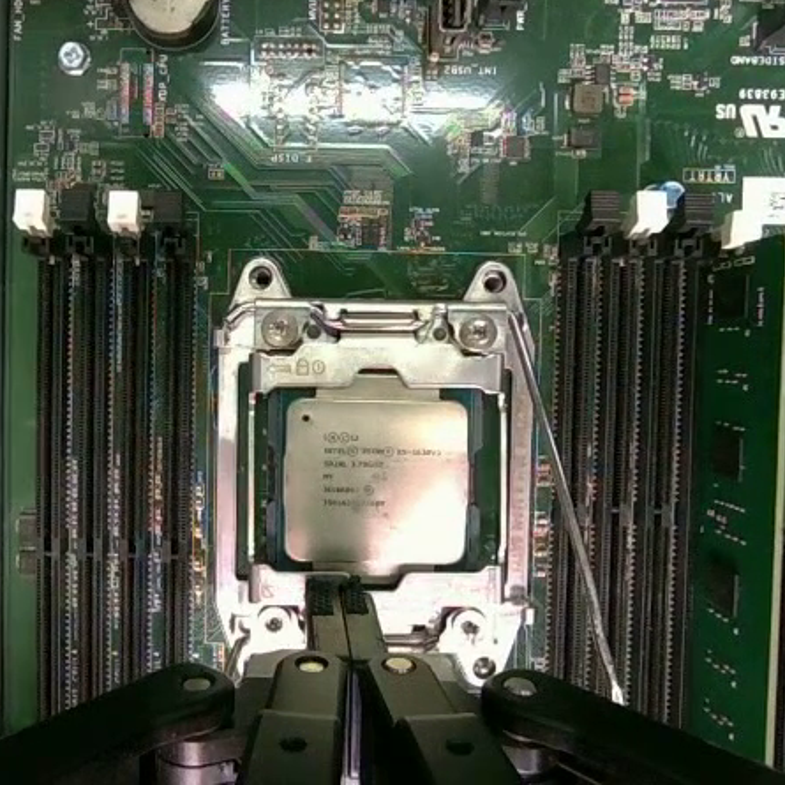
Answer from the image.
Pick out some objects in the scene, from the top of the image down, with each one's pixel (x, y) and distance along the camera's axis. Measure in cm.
1. black memory slot: [50, 283], 16.8 cm
2. black memory slot: [173, 295], 16.9 cm
3. black memory slot: [671, 320], 16.7 cm
4. black memory slot: [630, 334], 16.7 cm
5. black memory slot: [586, 441], 16.9 cm
6. black memory slot: [101, 443], 17.1 cm
7. black memory slot: [607, 530], 17.0 cm
8. black memory slot: [142, 584], 17.2 cm
9. black memory slot: [646, 588], 17.0 cm
10. black memory slot: [560, 607], 17.2 cm
11. black memory slot: [126, 625], 17.3 cm
12. black memory slot: [64, 625], 17.3 cm
13. black memory slot: [74, 662], 17.3 cm

